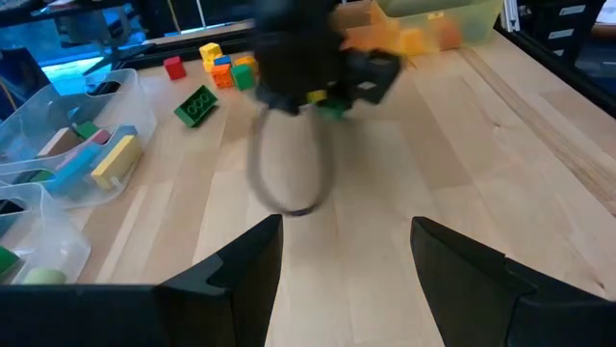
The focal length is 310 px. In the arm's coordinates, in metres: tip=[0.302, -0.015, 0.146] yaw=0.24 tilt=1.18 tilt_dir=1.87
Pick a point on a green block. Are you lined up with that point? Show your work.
Green block: at (195, 107)
Going straight down, the gripper lands: below the image
Error right in the image ≈ -0.202 m
Error up in the image ≈ 0.344 m
Image right, in the arm's axes = (cos(yaw), sin(yaw)) = (cos(0.24), sin(0.24)) = (0.971, 0.238)
Image up, in the arm's axes = (-sin(yaw), cos(yaw)) = (-0.238, 0.971)
Move = error right × image right + error up × image up = -0.202 × (0.971, 0.238) + 0.344 × (-0.238, 0.971) = (-0.278, 0.286) m
Target = tip + move = (0.302, -0.015) + (-0.278, 0.286) = (0.024, 0.271) m
Length of the move = √((-0.278)² + 0.286²) = 0.399 m
Lined up (within 0.02 m)? 0.399 ≥ 0.02, so no
